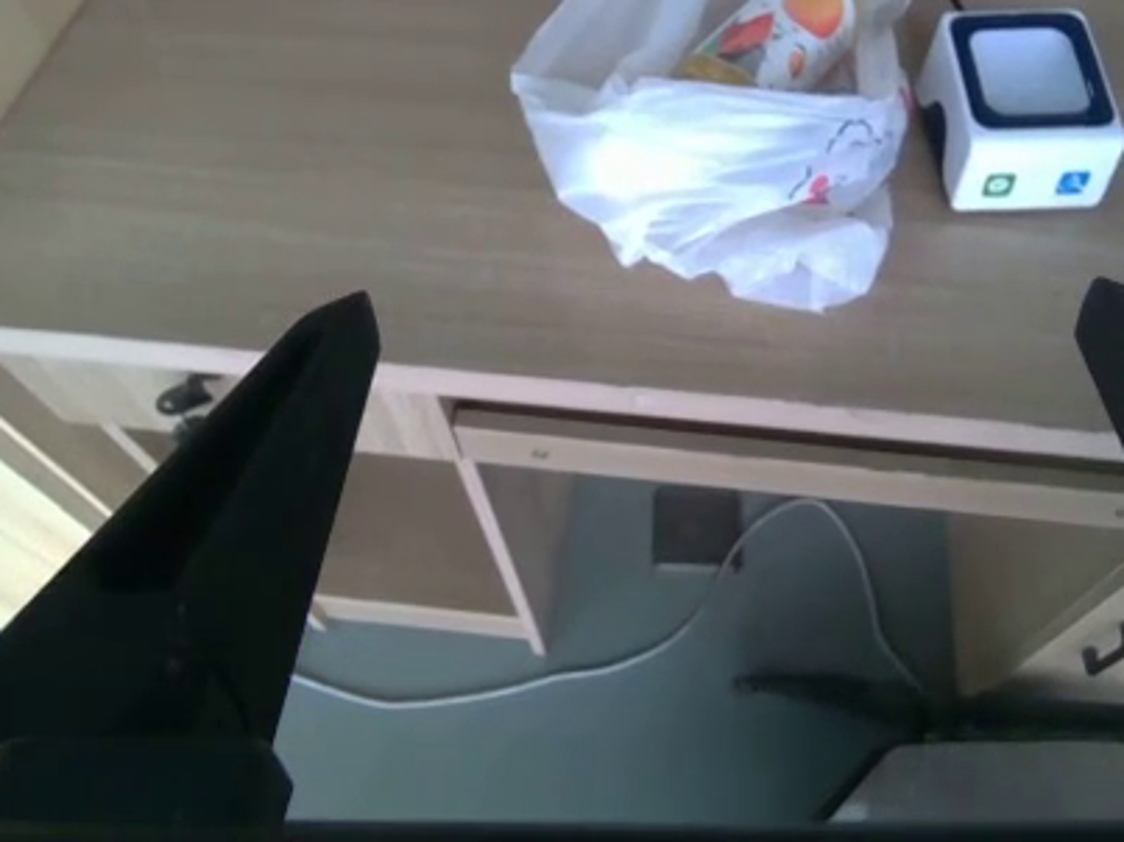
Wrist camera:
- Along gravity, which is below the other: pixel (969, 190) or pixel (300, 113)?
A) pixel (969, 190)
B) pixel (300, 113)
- B)
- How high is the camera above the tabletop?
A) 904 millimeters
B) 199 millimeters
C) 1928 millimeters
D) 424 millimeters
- D)
